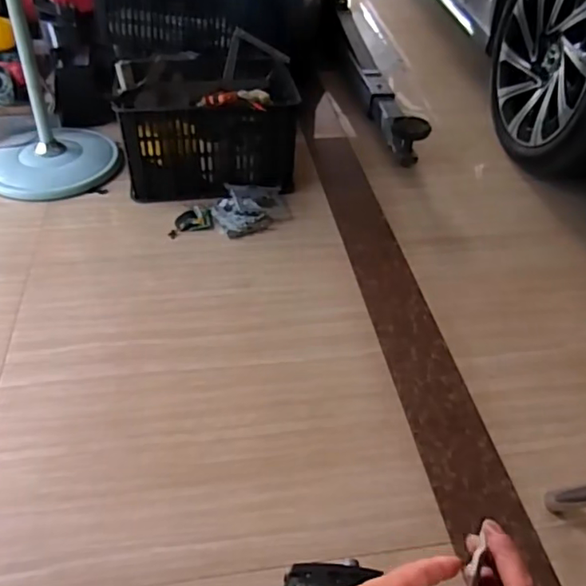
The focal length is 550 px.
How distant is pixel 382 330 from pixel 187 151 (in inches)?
30.03

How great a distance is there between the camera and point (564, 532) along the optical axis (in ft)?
3.162

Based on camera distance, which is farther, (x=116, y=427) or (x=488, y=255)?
(x=488, y=255)

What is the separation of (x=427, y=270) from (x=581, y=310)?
0.374 metres

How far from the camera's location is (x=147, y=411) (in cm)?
112.2

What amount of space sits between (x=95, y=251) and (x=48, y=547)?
0.780m

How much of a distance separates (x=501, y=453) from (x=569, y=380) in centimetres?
26.0

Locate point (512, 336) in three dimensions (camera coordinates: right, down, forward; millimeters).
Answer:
(507, 101, 1279)

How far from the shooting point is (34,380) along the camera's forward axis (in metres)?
1.150

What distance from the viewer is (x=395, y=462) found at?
103.2 cm

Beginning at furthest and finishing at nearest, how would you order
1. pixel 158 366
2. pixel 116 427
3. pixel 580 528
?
pixel 158 366
pixel 116 427
pixel 580 528

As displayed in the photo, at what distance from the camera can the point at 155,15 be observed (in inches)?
73.74

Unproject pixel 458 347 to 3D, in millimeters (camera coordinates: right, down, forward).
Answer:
(378, 125, 1261)

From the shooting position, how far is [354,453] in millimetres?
1053

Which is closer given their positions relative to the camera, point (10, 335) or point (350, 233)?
point (10, 335)

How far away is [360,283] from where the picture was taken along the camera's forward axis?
1.407 meters

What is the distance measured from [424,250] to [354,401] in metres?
0.559

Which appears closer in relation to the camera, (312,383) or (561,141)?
(312,383)

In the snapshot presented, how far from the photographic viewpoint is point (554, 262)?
1460 mm

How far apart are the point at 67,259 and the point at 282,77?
0.847 m

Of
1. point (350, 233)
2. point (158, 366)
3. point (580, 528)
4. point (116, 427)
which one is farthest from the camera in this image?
point (350, 233)

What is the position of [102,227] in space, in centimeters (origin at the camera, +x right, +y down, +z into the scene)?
(-53.2, -18.2, 154.4)

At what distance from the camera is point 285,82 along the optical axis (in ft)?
5.576
